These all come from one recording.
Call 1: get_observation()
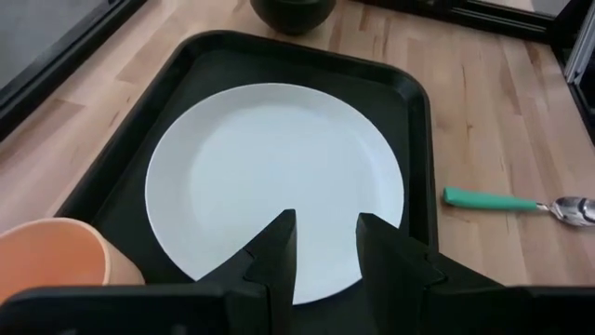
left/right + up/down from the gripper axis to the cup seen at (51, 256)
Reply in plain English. Before approaching the cup seen at (51, 256), the arm must first move 18.5 cm left and 7.3 cm down.
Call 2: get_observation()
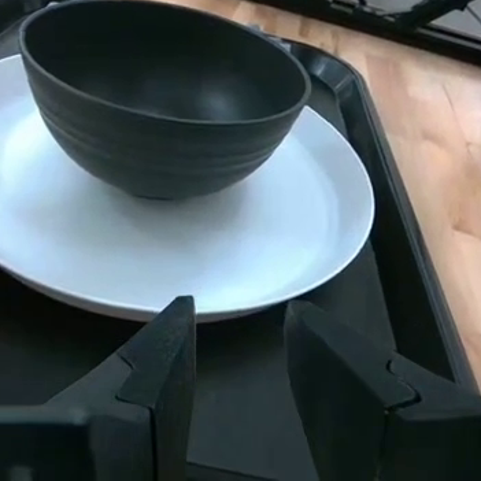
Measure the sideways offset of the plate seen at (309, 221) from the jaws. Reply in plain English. The left/right displacement of the plate seen at (309, 221) relative to the tool tip is 5.0 cm right.
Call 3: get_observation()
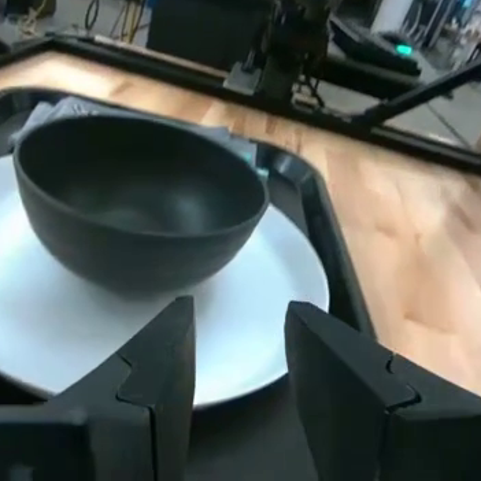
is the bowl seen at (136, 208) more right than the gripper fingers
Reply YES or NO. NO
